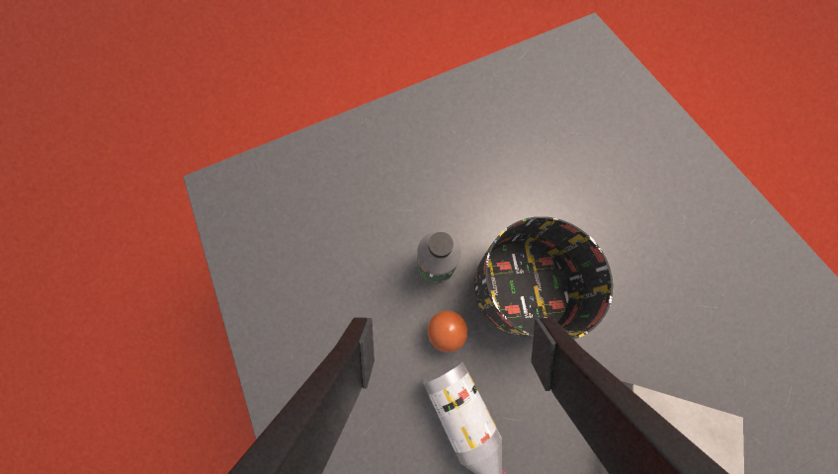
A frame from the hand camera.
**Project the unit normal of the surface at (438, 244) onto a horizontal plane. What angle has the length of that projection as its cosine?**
90°.

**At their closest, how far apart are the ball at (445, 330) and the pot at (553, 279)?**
3.3 centimeters.

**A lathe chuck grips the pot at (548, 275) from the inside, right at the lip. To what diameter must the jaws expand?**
15.0 centimeters.

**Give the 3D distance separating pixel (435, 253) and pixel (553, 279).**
22.8 centimeters.

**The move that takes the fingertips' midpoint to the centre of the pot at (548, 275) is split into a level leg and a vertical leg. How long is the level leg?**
15.8 centimeters.

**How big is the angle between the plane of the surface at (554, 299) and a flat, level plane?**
0°.

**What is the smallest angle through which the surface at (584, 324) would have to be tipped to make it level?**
89°.

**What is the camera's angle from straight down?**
17°.

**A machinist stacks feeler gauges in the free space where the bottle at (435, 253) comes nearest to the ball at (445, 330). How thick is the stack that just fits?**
4.4 centimeters.

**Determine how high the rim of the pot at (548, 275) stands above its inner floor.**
10.4 centimeters.

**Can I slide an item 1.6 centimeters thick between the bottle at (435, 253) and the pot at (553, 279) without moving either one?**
Yep.

